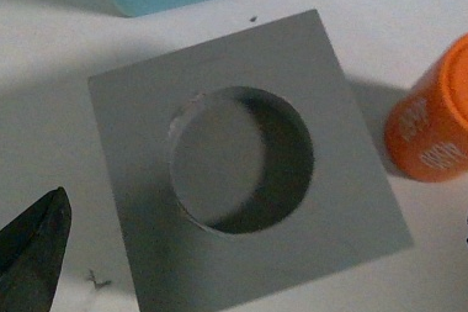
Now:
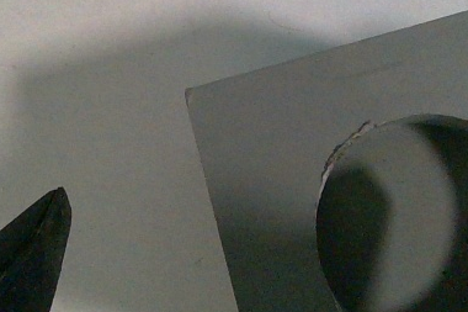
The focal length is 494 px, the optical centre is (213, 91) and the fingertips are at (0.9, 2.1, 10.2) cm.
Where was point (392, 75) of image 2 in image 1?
[214, 64]
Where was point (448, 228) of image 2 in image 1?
[260, 162]
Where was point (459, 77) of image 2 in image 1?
[254, 64]
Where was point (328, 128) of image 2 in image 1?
[174, 97]
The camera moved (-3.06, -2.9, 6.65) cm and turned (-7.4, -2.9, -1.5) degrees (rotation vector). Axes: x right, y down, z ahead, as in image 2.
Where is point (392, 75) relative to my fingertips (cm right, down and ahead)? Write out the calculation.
In image 1: (214, 64)
Lens distortion: small
With the camera's turn undone = (214, 64) rotated by (7.4, 2.9, 1.5) degrees = (241, -1)
Parallax in x = 241 − 392 = -151 px
Pixels from centre = 241 − 213 = 28 px
Depth = (focal length × move right − pixels from centre × move ahead) ÷ parallax = (494 × (-3.06) − 28 × 6.65) ÷ (-151) = (-1511.64 − 186.2) ÷ (-151) = -1697.84 ÷ (-151) = 11.2 cm
Right of the camera = (x − centre x) × depth ÷ focal length = (392 − 213) × 11.2 ÷ 494 = 4.1 cm
Down from the camera = (y − centre y) × depth ÷ focal length = (75 − 91) × 11.2 ÷ 494 = -0.4 cm
Offset = (right, down, depth) − fingertips = (4.1, -0.4, 11.2) − (0.9, 2.1, 10.2) = (3.2, -2.5, 1.0) cm
If I closed now, would that point be between the fingertips? no
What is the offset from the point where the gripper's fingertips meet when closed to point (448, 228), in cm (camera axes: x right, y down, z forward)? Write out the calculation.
In image 1: (260, 162)
Lens distortion: small
With the camera's turn undone = (260, 162) rotated by (7.4, 2.9, 1.5) degrees = (284, 99)
Parallax in x = 284 − 448 = -164 px
Pixels from centre = 284 − 213 = 71 px
Depth = (focal length × move right − pixels from centre × move ahead) ÷ parallax = (494 × (-3.06) − 71 × 6.65) ÷ (-164) = (-1511.64 − 472.15) ÷ (-164) = -1983.79 ÷ (-164) = 12.1 cm
Right of the camera = (x − centre x) × depth ÷ focal length = (448 − 213) × 12.1 ÷ 494 = 5.8 cm
Down from the camera = (y − centre y) × depth ÷ focal length = (228 − 91) × 12.1 ÷ 494 = 3.4 cm
Offset = (right, down, depth) − fingertips = (5.8, 3.4, 12.1) − (0.9, 2.1, 10.2) = (4.9, 1.3, 1.9) cm
If I closed now, would that point be between the fingertips? no
